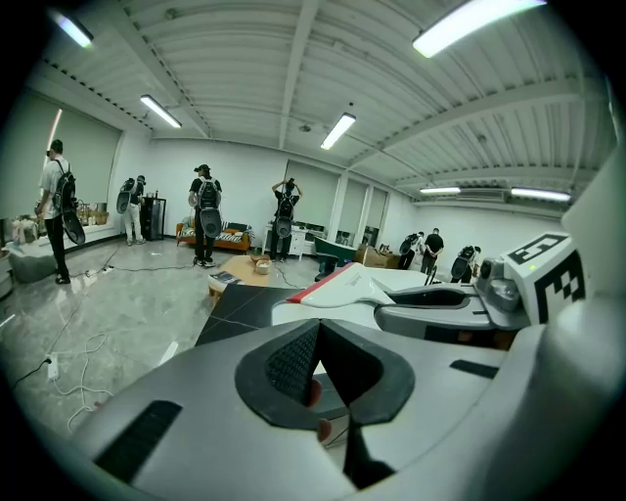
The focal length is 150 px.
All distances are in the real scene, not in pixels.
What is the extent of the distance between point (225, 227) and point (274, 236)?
4.381ft

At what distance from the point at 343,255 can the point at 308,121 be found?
2966mm

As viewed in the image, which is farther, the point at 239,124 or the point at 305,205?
the point at 305,205

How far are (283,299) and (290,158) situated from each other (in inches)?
153.33

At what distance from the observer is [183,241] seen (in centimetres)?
258.0

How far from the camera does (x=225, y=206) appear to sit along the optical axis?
10.529ft

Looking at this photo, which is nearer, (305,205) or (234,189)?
(234,189)

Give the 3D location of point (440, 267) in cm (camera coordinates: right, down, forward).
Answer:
(387.8, 59.7, 376.4)

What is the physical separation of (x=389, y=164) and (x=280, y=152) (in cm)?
278.3

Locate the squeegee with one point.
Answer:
(344, 288)

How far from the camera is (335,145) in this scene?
294.4 cm

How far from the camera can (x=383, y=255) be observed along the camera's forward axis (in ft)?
13.622

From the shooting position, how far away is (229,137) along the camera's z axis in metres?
2.749

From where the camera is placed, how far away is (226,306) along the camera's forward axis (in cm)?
39.2

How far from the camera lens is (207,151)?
109.41 inches

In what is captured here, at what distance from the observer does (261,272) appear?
1375mm

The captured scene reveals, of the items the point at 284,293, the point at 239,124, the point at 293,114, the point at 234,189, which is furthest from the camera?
the point at 234,189

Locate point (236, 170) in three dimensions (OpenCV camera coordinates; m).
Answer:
(-1.944, -1.906, 3.115)
